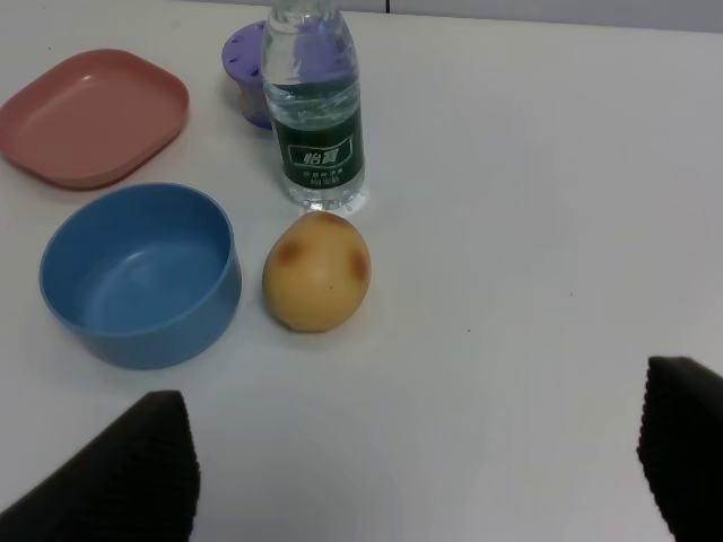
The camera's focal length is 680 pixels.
(1) Of the spot at (505, 261) and the spot at (167, 341), which sits deeper in the scene?
Solution: The spot at (505, 261)
(2) What's nearer the camera in this picture, the spot at (624, 259) or the spot at (328, 470)?
Solution: The spot at (328, 470)
(3) From this vantage point, how far off is the spot at (462, 328)?
Solution: 43 centimetres
(4) Find the depth of the spot at (591, 495).
Solution: 37 centimetres
(5) Is the separation between the spot at (307, 167) and the camera under 67 centimetres? Answer yes or no.
Solution: Yes
(6) Length of the straight line joining the spot at (505, 261) and the spot at (591, 495)?
Solution: 16 centimetres
(7) how far away is the spot at (624, 259) from the spot at (328, 470)
Solution: 24 centimetres
